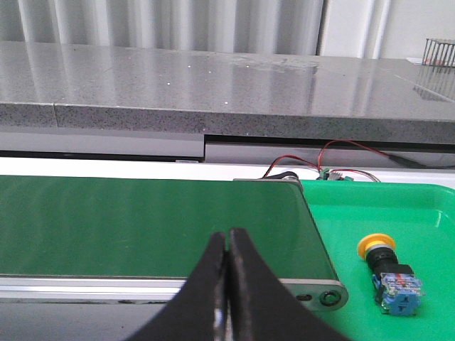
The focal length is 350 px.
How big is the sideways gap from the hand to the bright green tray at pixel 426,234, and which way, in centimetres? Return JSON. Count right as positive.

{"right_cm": 23.9}

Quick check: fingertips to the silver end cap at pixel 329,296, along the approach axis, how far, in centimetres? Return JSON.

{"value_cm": 11.3}

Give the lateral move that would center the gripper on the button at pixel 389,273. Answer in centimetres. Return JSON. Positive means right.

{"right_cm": 14.7}

